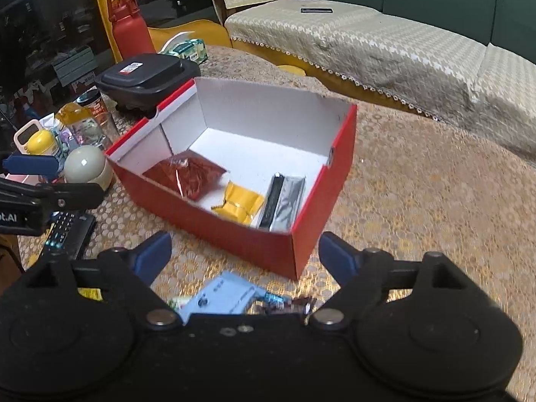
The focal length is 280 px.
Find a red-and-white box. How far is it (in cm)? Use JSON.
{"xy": [257, 130], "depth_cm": 47.2}
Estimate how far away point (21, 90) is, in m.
1.89
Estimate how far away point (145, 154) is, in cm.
41.6
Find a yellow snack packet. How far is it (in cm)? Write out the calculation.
Pixel: (242, 202)
Edges: (224, 197), (257, 212)
Apparent size = sqrt((257 - 224)^2 + (212 - 197)^2) = 36 px
Actual size: about 4.8 cm
Depth = focal length * actual size / apparent size = 280 * 4.8 / 36 = 37.3 cm
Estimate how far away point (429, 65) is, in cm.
75.8
